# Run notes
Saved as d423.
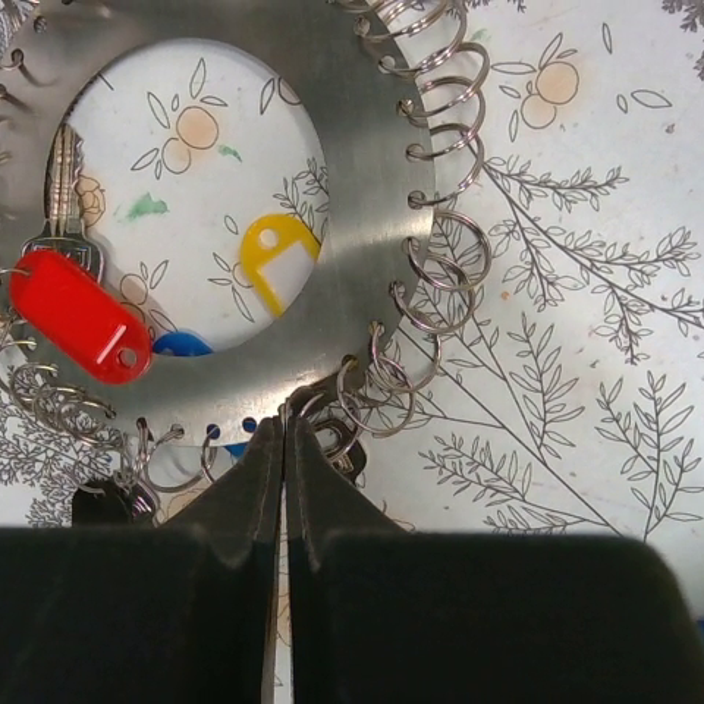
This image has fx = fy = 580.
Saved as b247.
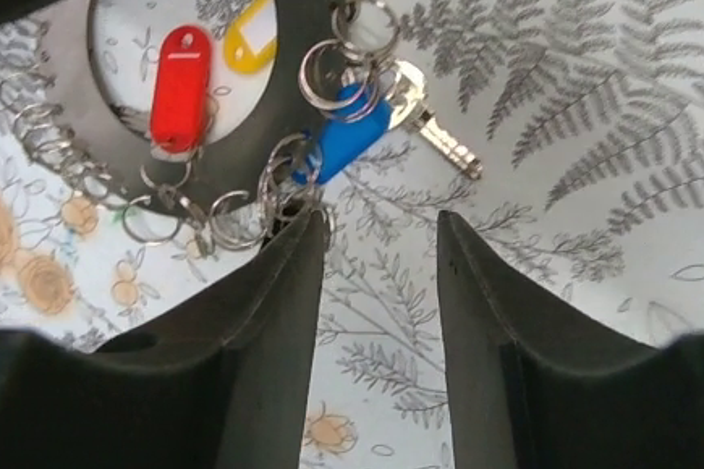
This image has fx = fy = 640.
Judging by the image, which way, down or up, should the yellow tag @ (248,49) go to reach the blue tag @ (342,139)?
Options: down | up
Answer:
down
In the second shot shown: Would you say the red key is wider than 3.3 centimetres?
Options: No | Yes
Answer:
No
